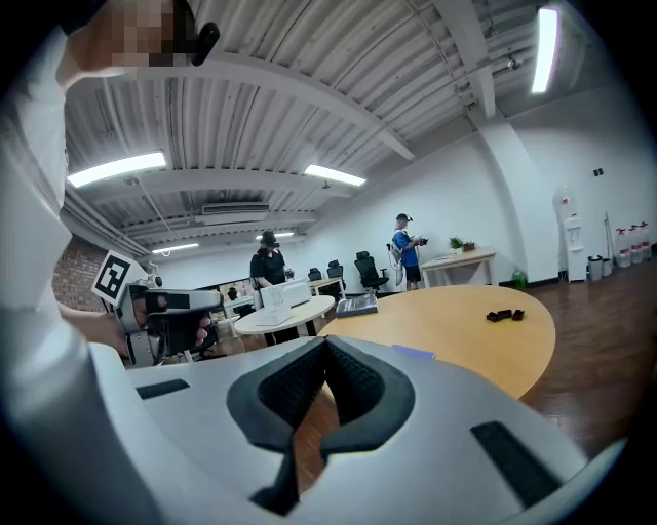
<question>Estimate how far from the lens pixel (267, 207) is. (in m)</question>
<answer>About 3.295 meters</answer>
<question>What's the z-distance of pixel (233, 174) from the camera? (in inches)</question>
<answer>About 83.0 inches</answer>
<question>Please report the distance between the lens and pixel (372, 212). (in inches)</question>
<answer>About 140.2 inches</answer>
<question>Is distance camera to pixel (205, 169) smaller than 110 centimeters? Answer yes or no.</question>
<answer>No</answer>
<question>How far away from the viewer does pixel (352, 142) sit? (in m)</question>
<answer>About 2.273 meters</answer>
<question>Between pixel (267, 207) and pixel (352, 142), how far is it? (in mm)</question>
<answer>About 2227 millimeters</answer>
